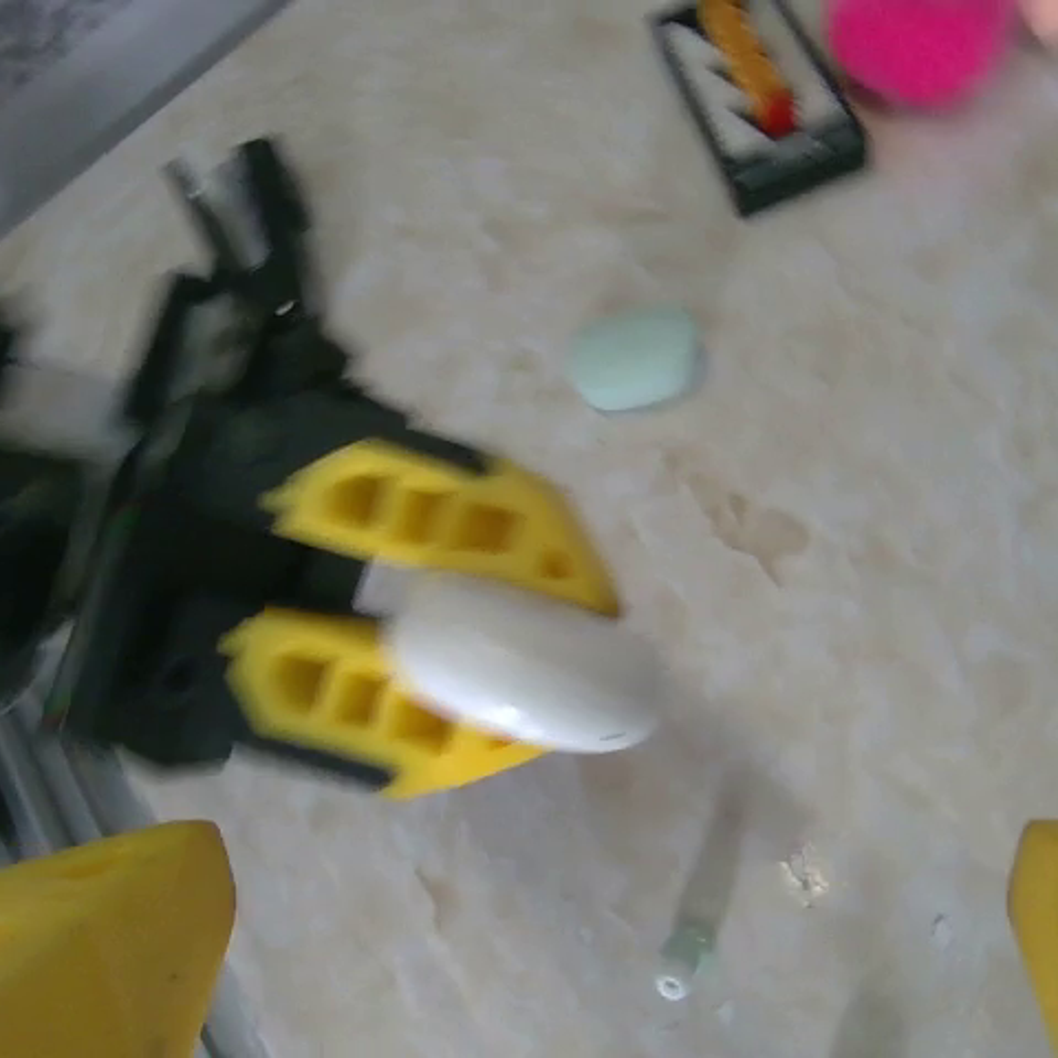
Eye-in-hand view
### How far off is the mint case from whoever took this picture?
Approx. 376 millimeters

### Would a 95 millimeters slot accommodate the mint case widthwise? True or false?
True

